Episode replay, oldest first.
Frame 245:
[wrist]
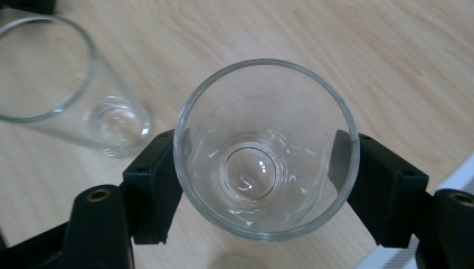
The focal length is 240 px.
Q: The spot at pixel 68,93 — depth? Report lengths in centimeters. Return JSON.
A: {"estimate_cm": 23.8}
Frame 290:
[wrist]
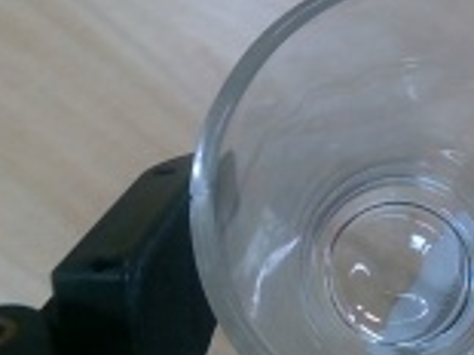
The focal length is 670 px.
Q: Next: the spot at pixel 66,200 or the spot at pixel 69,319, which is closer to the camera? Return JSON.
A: {"estimate": "spot at pixel 69,319"}
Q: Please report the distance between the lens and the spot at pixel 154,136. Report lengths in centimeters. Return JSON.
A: {"estimate_cm": 24.9}
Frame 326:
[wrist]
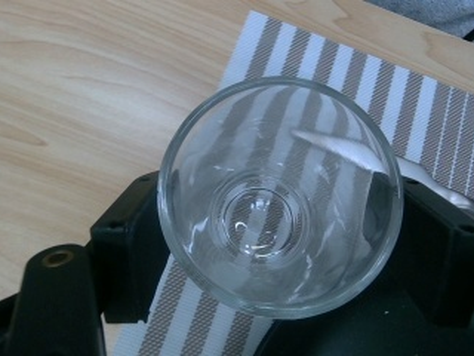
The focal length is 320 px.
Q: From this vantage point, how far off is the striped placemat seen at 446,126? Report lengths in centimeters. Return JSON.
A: {"estimate_cm": 23.4}
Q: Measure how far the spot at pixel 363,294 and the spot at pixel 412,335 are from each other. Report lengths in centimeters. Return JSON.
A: {"estimate_cm": 4.2}
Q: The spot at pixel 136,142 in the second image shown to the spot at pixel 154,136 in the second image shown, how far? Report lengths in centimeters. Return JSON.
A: {"estimate_cm": 0.7}
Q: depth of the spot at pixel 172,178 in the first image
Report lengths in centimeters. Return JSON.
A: {"estimate_cm": 8.8}
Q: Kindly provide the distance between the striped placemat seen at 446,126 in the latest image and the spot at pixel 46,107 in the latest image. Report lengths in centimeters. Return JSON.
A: {"estimate_cm": 28.0}
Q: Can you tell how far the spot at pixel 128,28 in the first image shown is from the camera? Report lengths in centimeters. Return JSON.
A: {"estimate_cm": 26.2}
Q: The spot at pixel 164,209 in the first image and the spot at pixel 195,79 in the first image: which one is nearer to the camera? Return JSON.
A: {"estimate": "spot at pixel 164,209 in the first image"}
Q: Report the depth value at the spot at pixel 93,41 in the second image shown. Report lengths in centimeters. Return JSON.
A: {"estimate_cm": 26.0}
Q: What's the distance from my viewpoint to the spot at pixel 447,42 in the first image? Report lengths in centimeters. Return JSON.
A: {"estimate_cm": 27.5}
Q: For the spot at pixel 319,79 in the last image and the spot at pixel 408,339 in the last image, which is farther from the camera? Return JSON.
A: {"estimate": "spot at pixel 319,79 in the last image"}
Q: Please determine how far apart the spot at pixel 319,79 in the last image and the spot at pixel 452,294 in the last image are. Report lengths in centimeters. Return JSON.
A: {"estimate_cm": 18.7}
